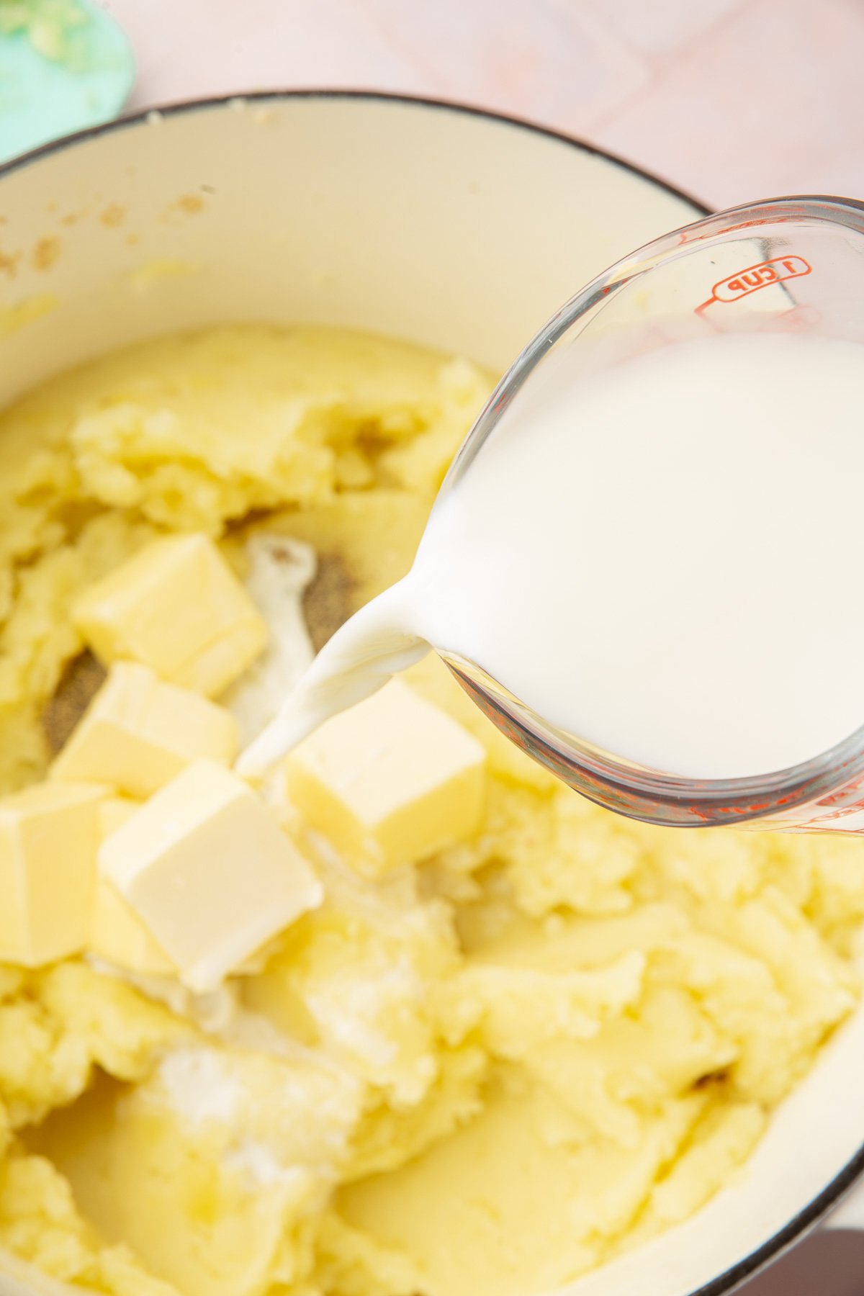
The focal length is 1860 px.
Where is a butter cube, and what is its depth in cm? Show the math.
Position in the image: (209, 873)
Opposite edges: (157, 792), (258, 947)
Size in the image = √((258 - 157)² + (947 - 792)²) = 185 px
Physical size ≈ 3.1 cm
Distance = focal length × physical size / size in the image = 1860 × 3.1 / 185 = 31.2 cm
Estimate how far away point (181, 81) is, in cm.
37.1
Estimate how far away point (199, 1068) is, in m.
0.316
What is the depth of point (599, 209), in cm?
31.8
